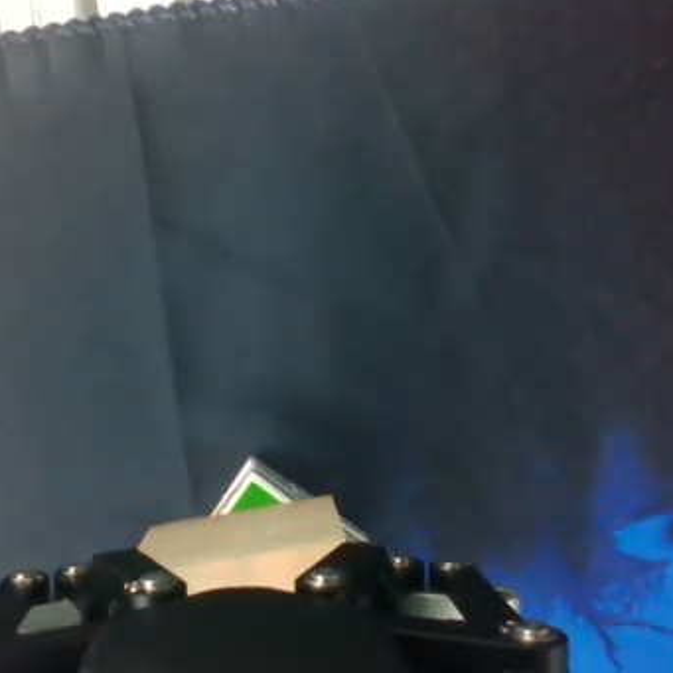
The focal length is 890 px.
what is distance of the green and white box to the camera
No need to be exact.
About 296 mm

